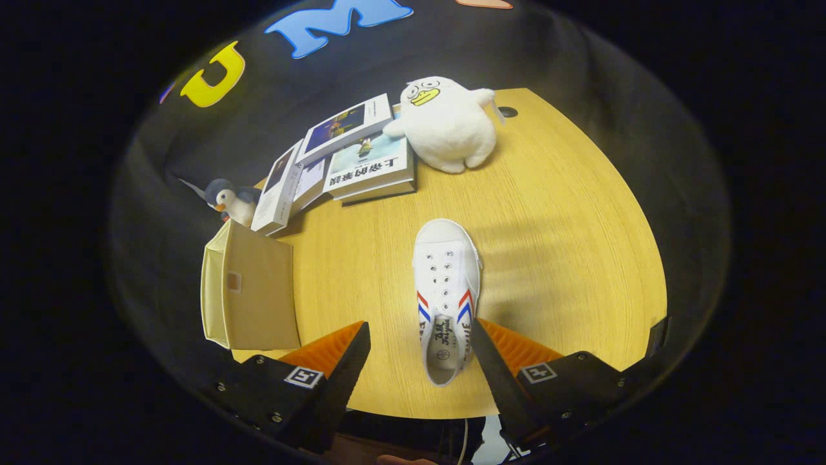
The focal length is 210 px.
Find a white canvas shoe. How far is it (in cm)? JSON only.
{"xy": [446, 290], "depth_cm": 23.9}
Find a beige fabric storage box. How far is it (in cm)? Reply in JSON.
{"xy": [249, 290], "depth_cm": 27.3}
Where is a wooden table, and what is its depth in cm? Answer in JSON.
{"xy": [568, 258], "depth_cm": 25.1}
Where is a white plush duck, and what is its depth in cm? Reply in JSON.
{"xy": [446, 123], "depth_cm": 26.1}
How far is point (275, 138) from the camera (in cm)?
54.7
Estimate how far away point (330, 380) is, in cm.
7.0
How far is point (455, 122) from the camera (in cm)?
25.8
